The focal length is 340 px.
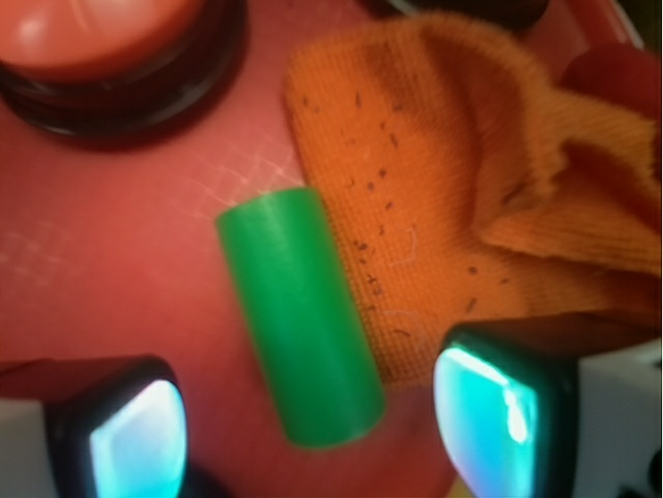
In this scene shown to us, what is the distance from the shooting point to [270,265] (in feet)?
0.270

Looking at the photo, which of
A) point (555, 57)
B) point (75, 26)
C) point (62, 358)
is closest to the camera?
point (75, 26)

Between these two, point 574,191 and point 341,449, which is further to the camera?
point 341,449

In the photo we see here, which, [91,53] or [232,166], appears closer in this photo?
[91,53]

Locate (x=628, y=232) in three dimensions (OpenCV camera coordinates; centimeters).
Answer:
(7.6, -0.5, 7.6)

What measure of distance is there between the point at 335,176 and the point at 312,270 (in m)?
0.033

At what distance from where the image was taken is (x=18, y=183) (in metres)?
0.101

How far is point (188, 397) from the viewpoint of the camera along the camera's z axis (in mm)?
102

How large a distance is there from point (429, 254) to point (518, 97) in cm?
4.7

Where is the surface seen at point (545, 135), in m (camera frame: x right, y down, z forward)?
(0.047, -0.024, 0.066)

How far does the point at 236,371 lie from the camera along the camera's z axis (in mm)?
104

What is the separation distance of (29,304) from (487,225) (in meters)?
0.136

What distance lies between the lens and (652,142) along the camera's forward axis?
0.283 feet

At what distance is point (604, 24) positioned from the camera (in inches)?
5.09

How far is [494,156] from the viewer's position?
0.089 m

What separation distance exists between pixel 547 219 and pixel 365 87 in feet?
0.207

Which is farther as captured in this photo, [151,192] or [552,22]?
[552,22]

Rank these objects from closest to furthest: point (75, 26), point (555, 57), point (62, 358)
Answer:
point (75, 26), point (62, 358), point (555, 57)

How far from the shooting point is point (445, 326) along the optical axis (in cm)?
10.0

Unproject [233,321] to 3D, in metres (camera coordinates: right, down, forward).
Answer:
(-0.025, 0.021, 0.105)

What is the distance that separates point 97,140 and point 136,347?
0.217 ft

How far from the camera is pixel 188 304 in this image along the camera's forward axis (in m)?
0.104

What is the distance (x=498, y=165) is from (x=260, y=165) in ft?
0.226
